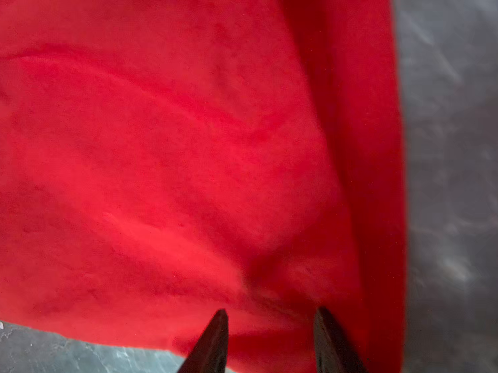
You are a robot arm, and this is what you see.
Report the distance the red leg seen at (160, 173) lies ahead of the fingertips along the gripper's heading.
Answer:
1.5 inches
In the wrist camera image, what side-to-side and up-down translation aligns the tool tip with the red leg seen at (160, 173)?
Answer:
Left by 1.9 inches, up by 1.9 inches
